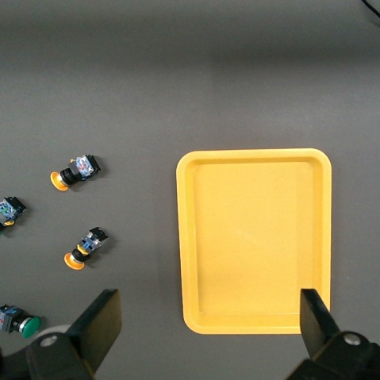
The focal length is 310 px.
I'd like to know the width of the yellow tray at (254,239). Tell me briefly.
Something like 0.270 metres.
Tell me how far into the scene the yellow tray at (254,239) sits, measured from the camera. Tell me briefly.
Around 0.571 metres.
